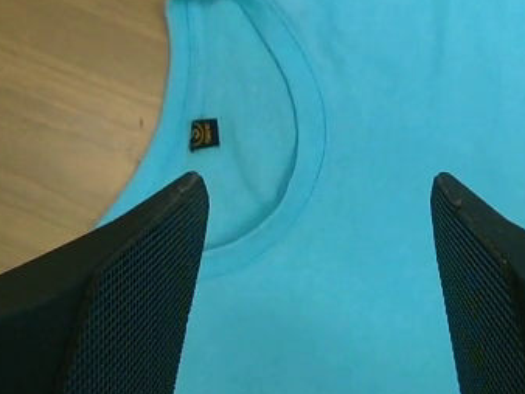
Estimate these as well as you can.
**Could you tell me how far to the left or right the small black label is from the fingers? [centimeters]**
7.1 cm to the left

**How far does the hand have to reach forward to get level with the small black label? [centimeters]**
12.8 cm

